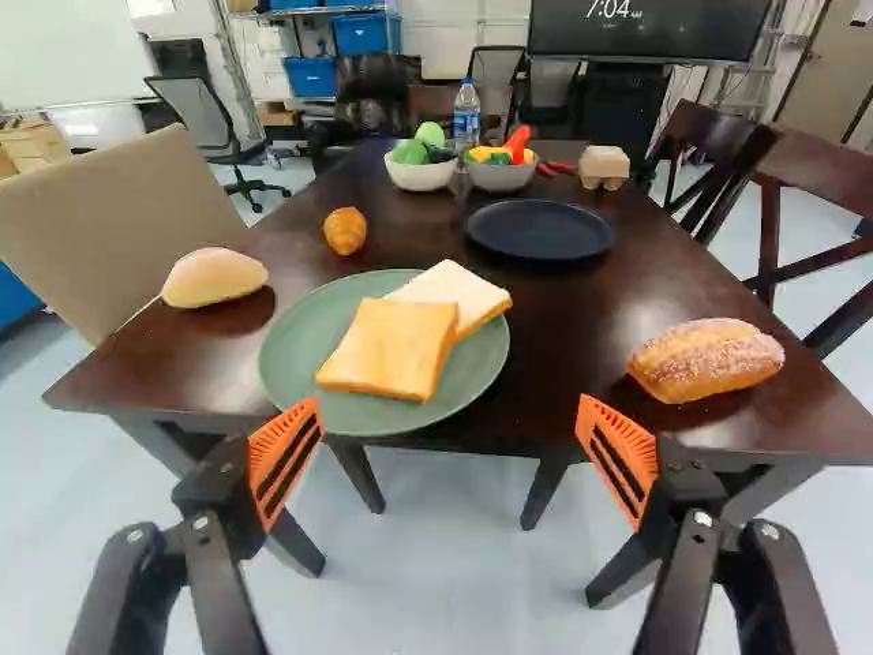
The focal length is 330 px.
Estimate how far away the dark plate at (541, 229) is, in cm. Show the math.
True span ≈ 24.1 cm
Edge pixels: (467, 223), (614, 236)
Span in pixels = √((614 − 467)² + (236 − 223)²) = 148 px
Depth = focal length × true span / span in pixels = 330 × 24.1 / 148 = 53.7 cm
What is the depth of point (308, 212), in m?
0.645
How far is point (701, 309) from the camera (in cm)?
39.1
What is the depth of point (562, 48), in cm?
270.4
